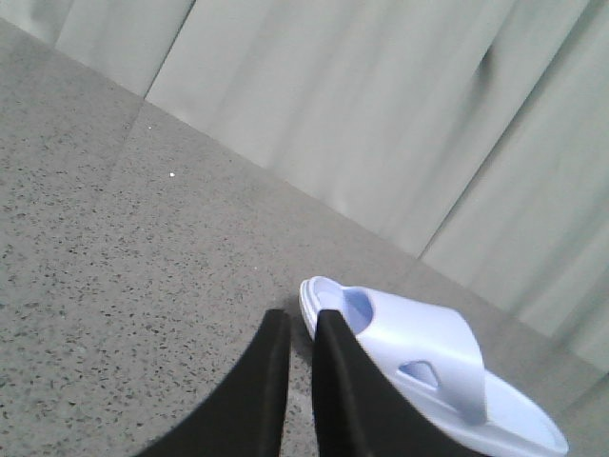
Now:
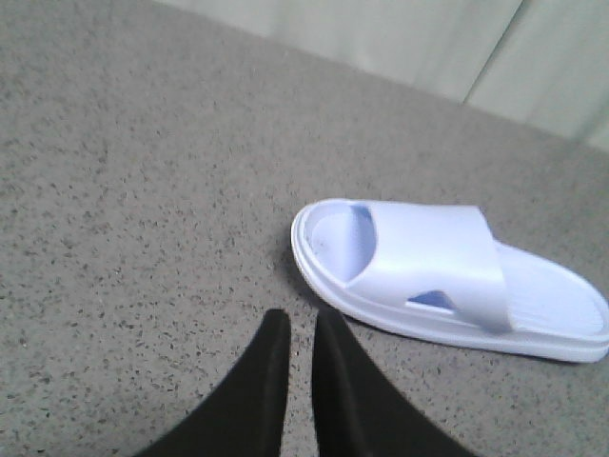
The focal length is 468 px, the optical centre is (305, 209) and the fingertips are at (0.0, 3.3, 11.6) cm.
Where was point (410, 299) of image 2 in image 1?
[401, 367]
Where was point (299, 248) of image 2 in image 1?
[307, 299]
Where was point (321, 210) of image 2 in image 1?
[322, 283]
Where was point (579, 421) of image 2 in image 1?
out of view
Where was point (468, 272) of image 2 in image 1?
[452, 351]
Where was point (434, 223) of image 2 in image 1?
[420, 312]
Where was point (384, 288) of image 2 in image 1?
[378, 352]
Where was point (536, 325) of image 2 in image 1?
[504, 426]
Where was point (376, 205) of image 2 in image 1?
[371, 290]
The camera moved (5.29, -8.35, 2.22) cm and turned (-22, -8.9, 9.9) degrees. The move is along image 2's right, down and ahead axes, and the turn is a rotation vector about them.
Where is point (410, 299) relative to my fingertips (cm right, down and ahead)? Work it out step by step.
Match in image 1: (401, 367)
Lens distortion: small
Without the rotation = (401, 367) rotated by (22, 8.9, -9.9) degrees = (485, 160)
Parallax in y = 160 - 299 = -139 px
Pixels from centre = 160 - 209 = -49 px
Depth = (focal length × move down - pixels from centre × move ahead) / parallax = (468 × (-8.35) - (-49) × 2.22) / (-139) = (-3907.8 - (-108.78)) / (-139) = -3799.02 / (-139) = 27.3 cm
Right of the camera = (x - centre x) × depth / focal length = (410 - 305) × 27.3 / 468 = 6.1 cm
Down from the camera = (y - centre y) × depth / focal length = (299 - 209) × 27.3 / 468 = 5.2 cm
From the fingertips = (right, down, depth) - fingertips = (6.1, 5.2, 27.3) - (0.0, 3.3, 11.6) = (6.1, 1.9, 15.7) cm
Between the fingers? no
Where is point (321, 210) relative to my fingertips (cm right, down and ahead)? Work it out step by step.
Match in image 1: (322, 283)
Lens distortion: small
Without the rotation = (322, 283) rotated by (22, 8.9, -9.9) degrees = (394, 90)
Parallax in y = 90 - 210 = -120 px
Pixels from centre = 90 - 209 = -119 px
Depth = (focal length × move down - pixels from centre × move ahead) / parallax = (468 × (-8.35) - (-119) × 2.22) / (-120) = (-3907.8 - (-264.18)) / (-120) = -3643.62 / (-120) = 30.4 cm
Right of the camera = (x - centre x) × depth / focal length = (321 - 305) × 30.4 / 468 = 1.0 cm
Down from the camera = (y - centre y) × depth / focal length = (210 - 209) × 30.4 / 468 = 0.1 cm
From the fingertips = (right, down, depth) - fingertips = (1.0, 0.1, 30.4) - (0.0, 3.3, 11.6) = (1.0, -3.2, 18.8) cm
Between the fingers? no
